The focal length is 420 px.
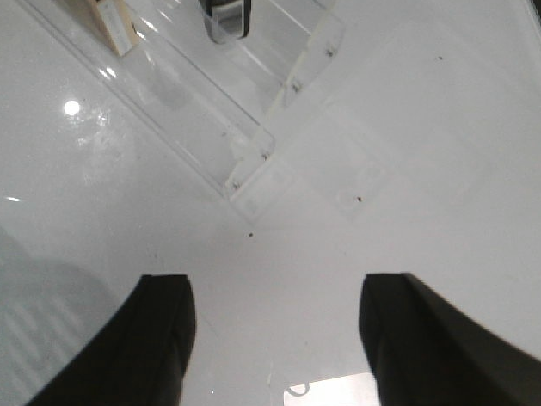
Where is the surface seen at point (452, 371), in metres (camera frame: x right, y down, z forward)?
(0.033, 0.030, 0.079)

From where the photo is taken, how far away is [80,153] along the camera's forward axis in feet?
1.075

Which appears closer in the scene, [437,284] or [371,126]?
[437,284]

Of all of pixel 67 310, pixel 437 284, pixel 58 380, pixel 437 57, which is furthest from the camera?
pixel 437 57

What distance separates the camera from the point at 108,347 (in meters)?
0.084

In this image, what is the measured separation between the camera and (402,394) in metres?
0.081

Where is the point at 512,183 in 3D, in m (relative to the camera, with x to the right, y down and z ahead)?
(0.194, -0.016, 0.344)

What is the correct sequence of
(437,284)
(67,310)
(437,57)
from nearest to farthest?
(67,310) → (437,284) → (437,57)

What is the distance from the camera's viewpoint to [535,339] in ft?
1.037

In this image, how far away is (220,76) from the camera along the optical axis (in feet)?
1.149

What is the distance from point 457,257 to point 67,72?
1.116 ft

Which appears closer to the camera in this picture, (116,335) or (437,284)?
(116,335)

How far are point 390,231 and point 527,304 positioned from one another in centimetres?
11.3

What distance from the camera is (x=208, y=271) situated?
0.313 meters

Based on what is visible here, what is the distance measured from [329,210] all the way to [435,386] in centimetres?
25.5

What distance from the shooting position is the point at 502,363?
7.4 cm

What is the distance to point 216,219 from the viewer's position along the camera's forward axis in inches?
12.69

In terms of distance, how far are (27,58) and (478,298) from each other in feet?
1.309

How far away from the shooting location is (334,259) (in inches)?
12.63

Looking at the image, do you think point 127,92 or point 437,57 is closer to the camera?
point 127,92

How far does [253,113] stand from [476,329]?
28.4cm

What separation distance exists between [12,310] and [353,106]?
29.8 centimetres

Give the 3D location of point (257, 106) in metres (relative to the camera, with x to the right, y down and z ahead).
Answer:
(-0.011, -0.080, 0.346)
